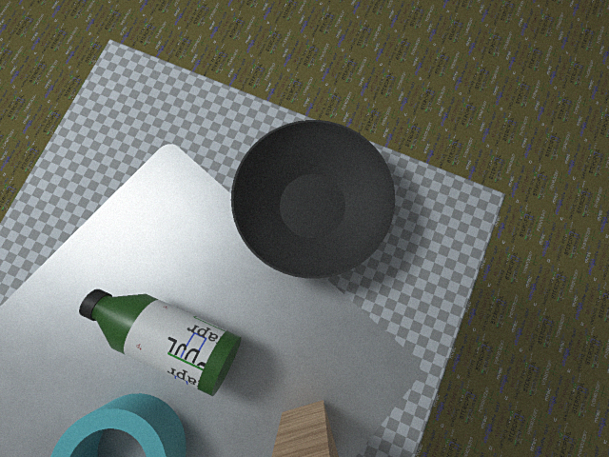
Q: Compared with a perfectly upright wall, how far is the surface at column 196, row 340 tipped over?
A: 57 degrees
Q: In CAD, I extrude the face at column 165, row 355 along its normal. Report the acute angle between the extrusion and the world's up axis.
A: 14 degrees
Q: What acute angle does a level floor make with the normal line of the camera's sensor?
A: 80 degrees
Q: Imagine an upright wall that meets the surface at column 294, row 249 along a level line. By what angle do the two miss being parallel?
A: 53 degrees
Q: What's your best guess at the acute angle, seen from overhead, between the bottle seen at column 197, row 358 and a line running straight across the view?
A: 23 degrees
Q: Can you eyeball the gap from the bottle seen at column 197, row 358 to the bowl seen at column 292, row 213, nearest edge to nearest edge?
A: 0.077 metres
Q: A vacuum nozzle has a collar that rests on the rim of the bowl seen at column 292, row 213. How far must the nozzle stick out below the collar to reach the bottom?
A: 0.041 metres
